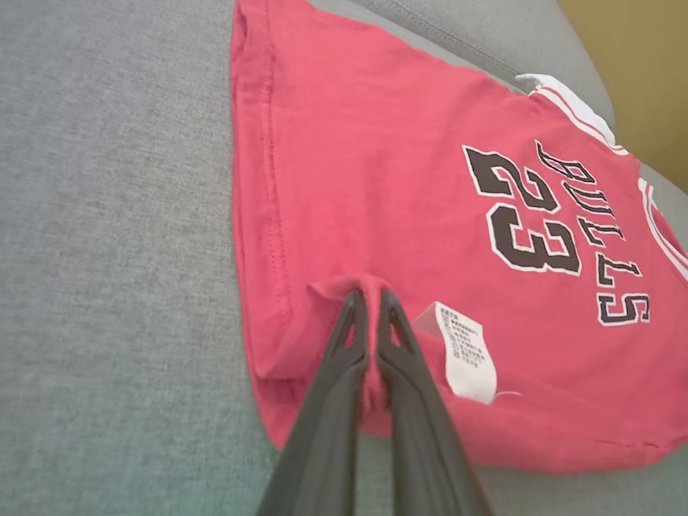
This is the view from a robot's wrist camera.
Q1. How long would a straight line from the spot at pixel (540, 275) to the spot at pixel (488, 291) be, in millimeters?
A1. Looks like 48 millimeters.

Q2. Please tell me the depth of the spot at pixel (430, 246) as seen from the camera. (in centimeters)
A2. Maybe 17.8 centimeters.

